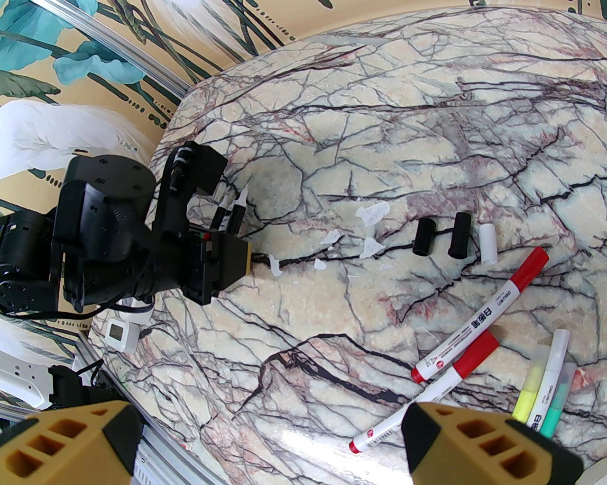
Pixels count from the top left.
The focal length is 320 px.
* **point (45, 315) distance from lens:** 195mm
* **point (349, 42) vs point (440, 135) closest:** point (440, 135)
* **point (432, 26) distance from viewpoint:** 328mm
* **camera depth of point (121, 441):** 73mm
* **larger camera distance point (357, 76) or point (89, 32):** point (89, 32)
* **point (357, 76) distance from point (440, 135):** 170mm
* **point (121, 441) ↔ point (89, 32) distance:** 912mm
